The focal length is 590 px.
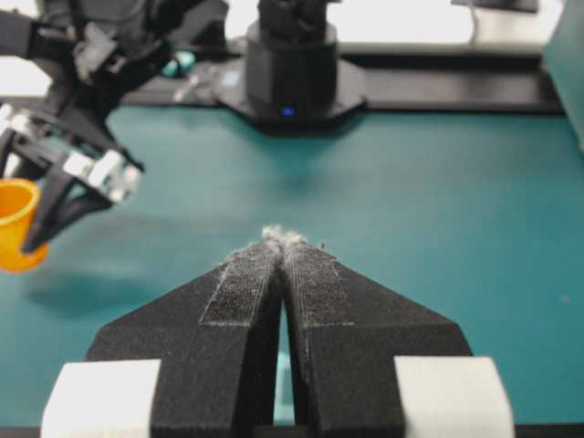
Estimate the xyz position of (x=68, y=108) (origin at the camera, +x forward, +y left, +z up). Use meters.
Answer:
(0.383, 0.142, 0.077)

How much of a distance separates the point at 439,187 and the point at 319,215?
0.389 feet

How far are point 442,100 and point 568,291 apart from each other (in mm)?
293

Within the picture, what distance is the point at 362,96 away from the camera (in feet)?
2.055

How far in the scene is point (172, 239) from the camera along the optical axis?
458 mm

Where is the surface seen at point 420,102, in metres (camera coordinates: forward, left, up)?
(0.643, -0.143, 0.135)

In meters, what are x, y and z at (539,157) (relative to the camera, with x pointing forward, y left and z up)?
(0.575, -0.244, 0.068)

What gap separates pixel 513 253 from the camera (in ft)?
1.496

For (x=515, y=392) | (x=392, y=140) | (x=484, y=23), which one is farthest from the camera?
(x=484, y=23)

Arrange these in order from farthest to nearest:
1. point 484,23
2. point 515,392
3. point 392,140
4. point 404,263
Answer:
point 484,23, point 392,140, point 404,263, point 515,392

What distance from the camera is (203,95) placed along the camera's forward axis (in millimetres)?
640

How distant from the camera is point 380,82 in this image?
2.226 feet

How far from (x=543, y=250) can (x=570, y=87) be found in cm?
23.5

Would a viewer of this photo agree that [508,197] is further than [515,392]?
Yes

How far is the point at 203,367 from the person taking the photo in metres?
0.077

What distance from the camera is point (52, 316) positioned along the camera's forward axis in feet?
1.279

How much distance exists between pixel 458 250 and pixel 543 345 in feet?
0.332

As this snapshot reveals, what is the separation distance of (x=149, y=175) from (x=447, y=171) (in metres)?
0.273

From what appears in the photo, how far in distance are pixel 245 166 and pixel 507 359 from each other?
11.24 inches

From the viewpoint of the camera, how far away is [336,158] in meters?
0.564

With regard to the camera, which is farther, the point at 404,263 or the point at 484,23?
the point at 484,23

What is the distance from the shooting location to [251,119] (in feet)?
1.949
